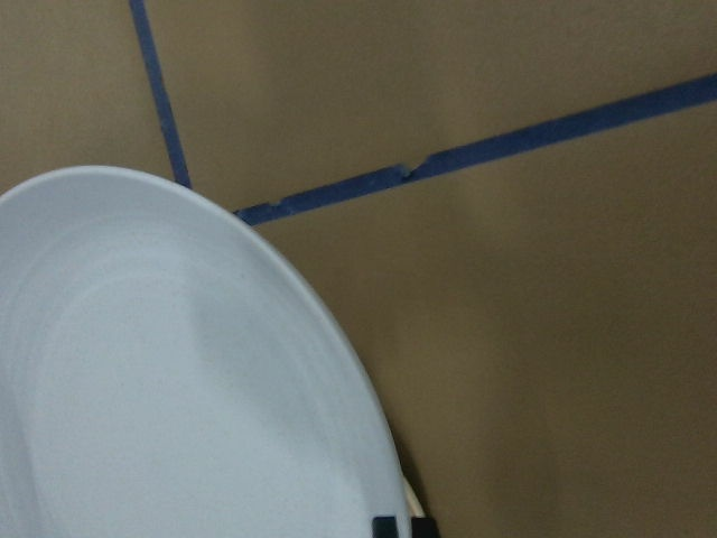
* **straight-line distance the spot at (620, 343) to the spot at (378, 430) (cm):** 12
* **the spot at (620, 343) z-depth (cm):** 22
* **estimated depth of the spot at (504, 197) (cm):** 23
